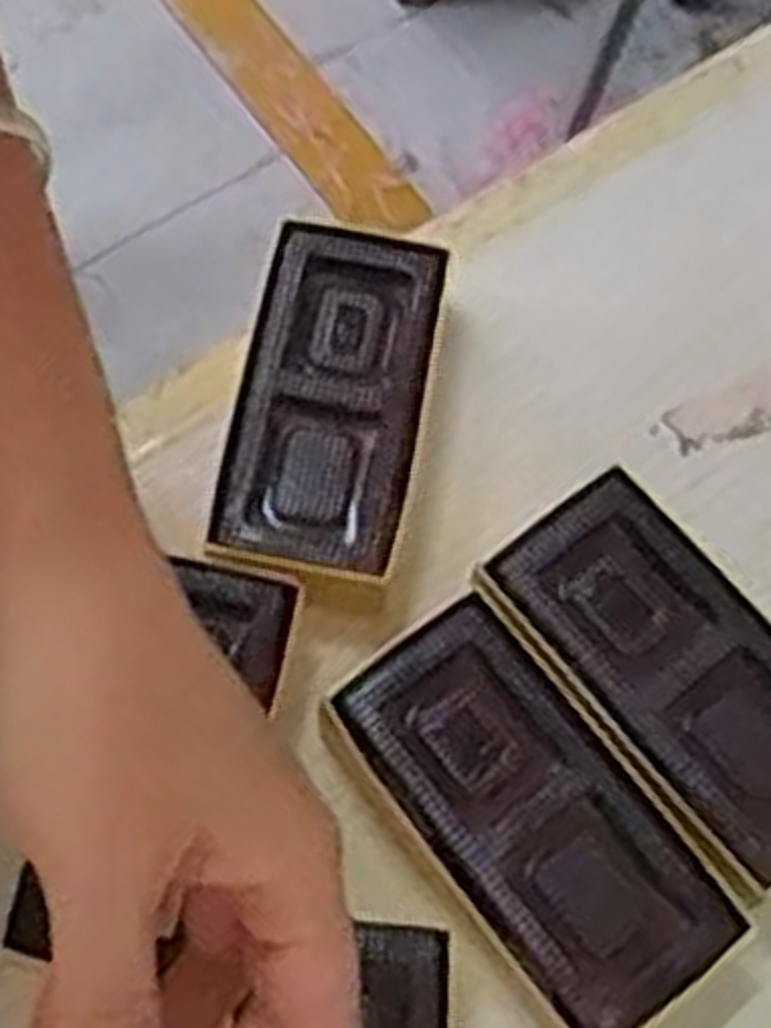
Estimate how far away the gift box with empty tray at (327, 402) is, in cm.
46.0
